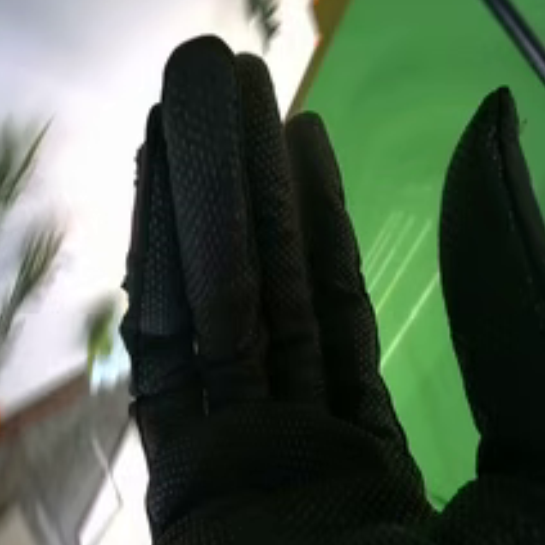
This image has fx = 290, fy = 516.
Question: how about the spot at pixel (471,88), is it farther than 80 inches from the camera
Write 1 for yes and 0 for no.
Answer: 0

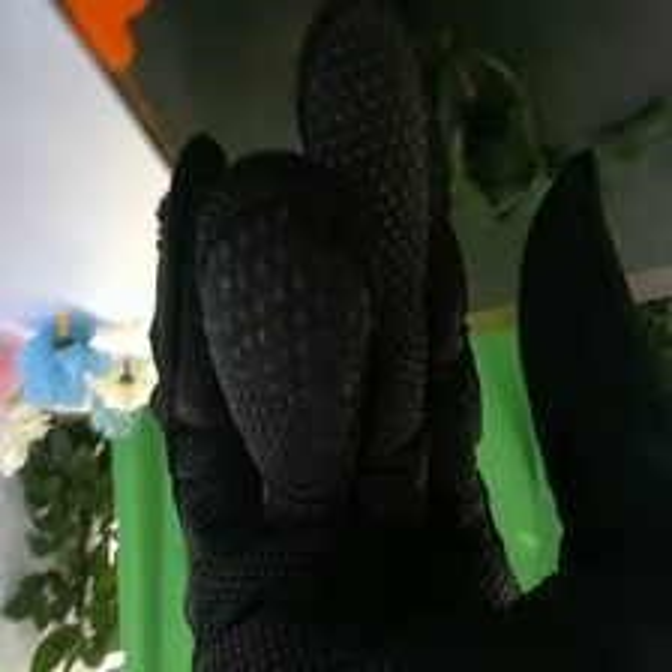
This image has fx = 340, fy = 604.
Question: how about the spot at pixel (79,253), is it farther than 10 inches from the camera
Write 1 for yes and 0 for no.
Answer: 0

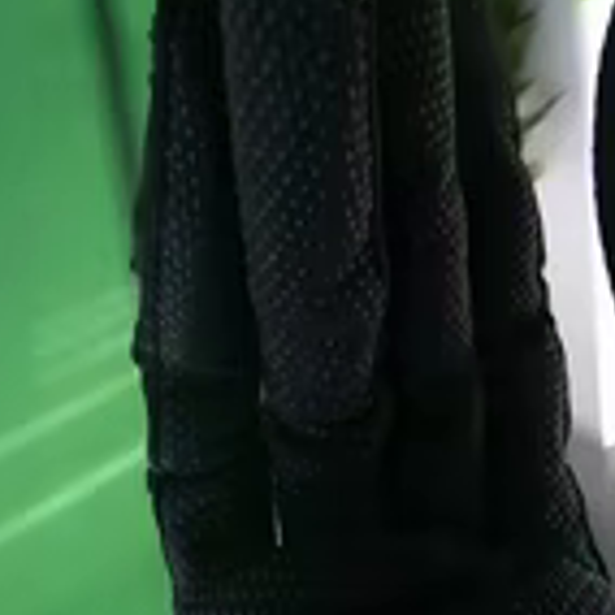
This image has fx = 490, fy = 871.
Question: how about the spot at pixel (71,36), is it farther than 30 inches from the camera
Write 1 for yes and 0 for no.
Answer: 1

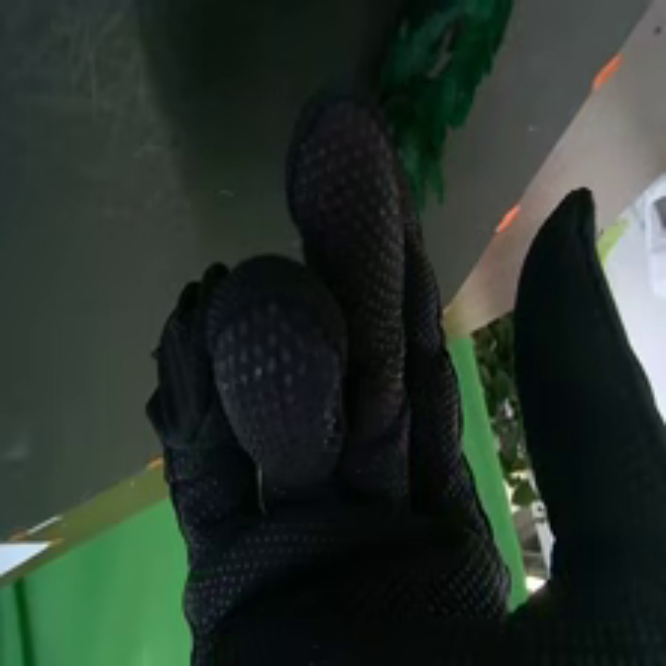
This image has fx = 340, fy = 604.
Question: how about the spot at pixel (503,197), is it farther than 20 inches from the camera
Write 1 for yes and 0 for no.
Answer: 0

